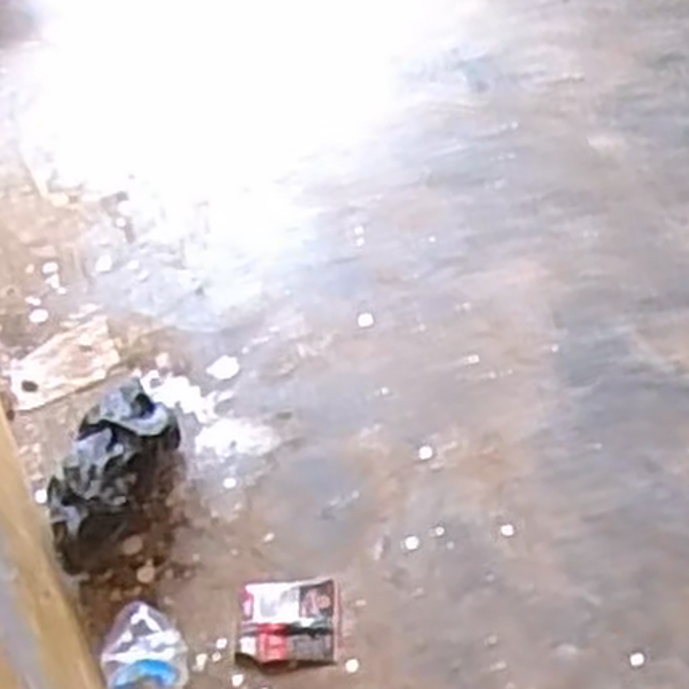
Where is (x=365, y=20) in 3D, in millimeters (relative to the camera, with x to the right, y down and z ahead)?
(32, -485, 1778)

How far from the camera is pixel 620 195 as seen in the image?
1455 millimetres

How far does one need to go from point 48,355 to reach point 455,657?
1.968 feet

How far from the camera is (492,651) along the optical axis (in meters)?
1.116

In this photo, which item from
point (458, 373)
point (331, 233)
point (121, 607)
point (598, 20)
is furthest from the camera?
point (598, 20)

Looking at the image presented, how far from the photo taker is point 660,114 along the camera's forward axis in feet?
4.991

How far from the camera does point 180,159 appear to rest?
1598 millimetres

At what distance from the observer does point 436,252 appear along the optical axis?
1434 mm

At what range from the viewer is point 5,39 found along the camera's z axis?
179.7 centimetres

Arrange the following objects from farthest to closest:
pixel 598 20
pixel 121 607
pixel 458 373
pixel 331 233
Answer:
pixel 598 20 > pixel 331 233 > pixel 458 373 > pixel 121 607

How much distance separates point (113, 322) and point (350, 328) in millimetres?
283

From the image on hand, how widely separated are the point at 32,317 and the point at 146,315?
13.9 centimetres

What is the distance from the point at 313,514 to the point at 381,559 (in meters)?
0.091

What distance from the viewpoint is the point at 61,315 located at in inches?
56.95

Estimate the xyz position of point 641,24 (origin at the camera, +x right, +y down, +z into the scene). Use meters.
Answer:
(0.418, -0.450, 1.650)

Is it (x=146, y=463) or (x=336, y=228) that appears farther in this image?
(x=336, y=228)

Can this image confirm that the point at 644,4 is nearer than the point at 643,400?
No

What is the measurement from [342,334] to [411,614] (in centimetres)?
36.4

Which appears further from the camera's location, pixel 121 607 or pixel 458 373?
pixel 458 373

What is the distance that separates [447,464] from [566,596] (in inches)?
7.55

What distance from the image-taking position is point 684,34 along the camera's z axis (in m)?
1.611

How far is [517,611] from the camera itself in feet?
3.723

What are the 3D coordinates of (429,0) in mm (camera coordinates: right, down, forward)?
(129, -519, 1792)
